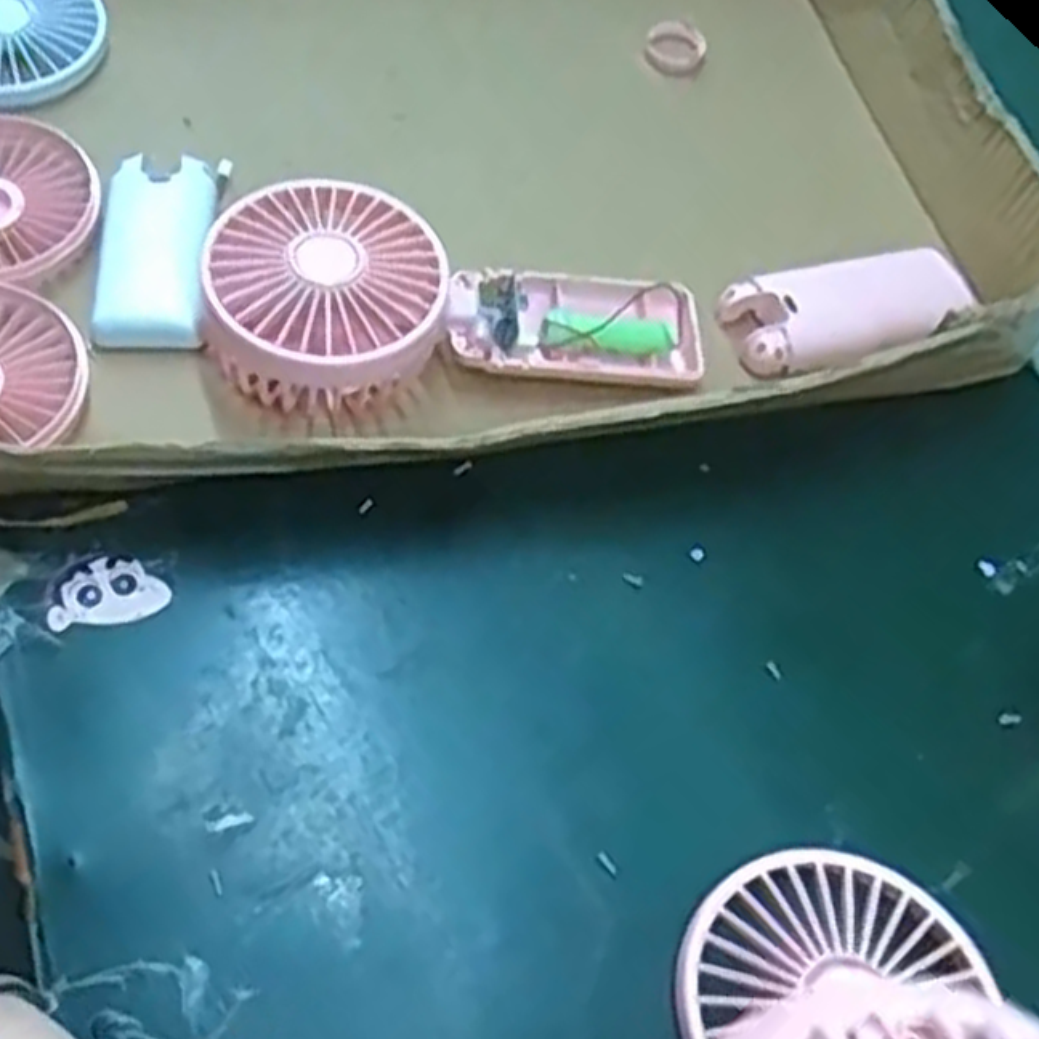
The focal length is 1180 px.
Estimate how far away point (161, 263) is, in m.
0.456
